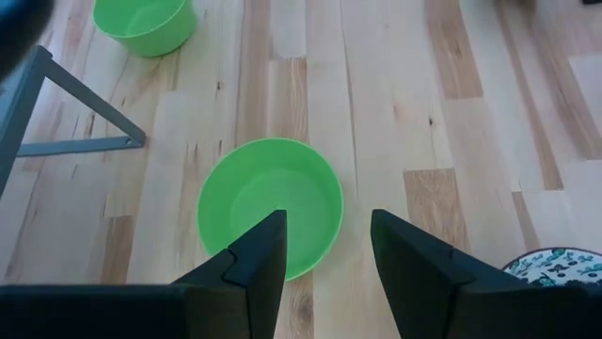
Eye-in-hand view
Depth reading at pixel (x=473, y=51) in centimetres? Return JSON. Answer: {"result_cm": 32.3}
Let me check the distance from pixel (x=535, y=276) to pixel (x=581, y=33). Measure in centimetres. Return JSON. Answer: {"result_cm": 27.0}
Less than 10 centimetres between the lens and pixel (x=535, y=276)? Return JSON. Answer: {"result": false}
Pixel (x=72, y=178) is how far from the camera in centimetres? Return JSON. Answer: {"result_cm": 32.9}
